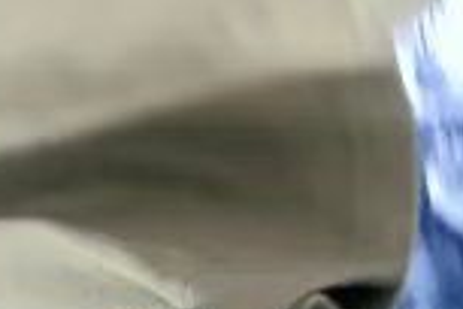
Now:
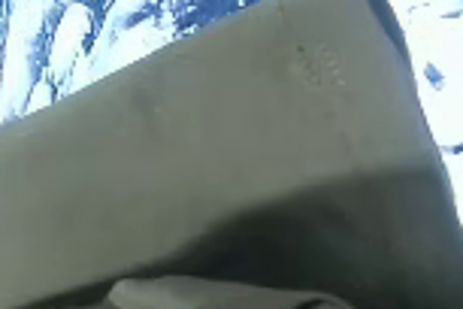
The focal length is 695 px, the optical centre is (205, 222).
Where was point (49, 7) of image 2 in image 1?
out of view
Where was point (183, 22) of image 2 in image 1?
out of view
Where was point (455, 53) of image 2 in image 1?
out of view
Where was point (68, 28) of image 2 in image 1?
out of view
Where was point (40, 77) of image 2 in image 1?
out of view
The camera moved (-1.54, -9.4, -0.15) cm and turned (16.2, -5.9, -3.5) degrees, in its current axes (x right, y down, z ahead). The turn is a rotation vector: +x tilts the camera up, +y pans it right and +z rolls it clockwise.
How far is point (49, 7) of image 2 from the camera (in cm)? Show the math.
Match in image 1: out of view, so can't triangulate
Depth by eye ≈ 25.5 cm
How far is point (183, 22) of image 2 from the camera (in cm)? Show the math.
Match in image 1: out of view, so can't triangulate
Depth by eye ≈ 22.4 cm
